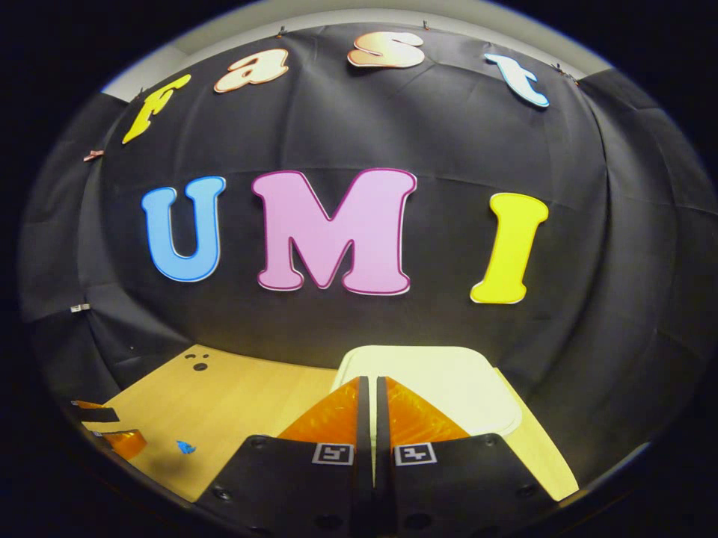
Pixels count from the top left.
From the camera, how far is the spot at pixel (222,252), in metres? 0.527 m, roughly.
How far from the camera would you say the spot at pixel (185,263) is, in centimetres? It's roughly 53.1 cm from the lens.
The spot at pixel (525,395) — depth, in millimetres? Roughly 602 mm.
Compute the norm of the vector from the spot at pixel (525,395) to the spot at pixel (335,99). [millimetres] Best guess: 1176 mm.
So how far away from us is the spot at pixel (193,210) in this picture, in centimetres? Approximately 48.5 cm.
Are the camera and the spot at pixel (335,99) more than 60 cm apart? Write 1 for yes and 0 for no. 0
